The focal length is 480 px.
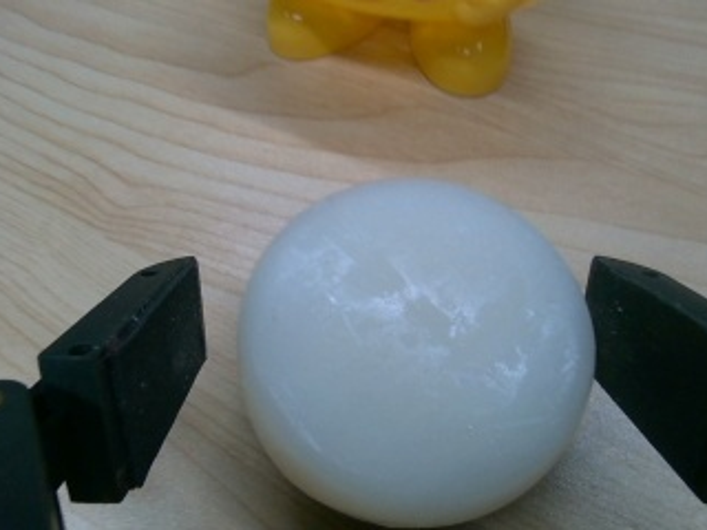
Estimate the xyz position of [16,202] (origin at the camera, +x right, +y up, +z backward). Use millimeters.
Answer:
(-103, 19, -145)

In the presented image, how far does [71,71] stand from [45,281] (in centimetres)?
8.9

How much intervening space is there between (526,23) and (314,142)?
0.097 meters

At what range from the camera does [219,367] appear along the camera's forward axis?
0.118m

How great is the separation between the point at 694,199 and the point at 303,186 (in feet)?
0.372

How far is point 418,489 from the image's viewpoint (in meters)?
0.063

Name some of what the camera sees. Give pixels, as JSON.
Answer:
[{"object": "white ball", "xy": [416, 352]}]

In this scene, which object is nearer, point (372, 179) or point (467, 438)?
point (467, 438)

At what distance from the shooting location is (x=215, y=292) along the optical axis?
128 mm

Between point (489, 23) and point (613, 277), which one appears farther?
point (489, 23)

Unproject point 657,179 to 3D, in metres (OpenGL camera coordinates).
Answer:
(0.090, 0.025, -0.142)

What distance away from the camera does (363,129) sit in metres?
0.155

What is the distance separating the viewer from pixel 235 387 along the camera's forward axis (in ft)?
0.378

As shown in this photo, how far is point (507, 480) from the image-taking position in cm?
6.5

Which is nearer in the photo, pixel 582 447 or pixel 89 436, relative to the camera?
pixel 89 436

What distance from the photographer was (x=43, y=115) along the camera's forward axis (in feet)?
0.538

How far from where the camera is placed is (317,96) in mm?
164
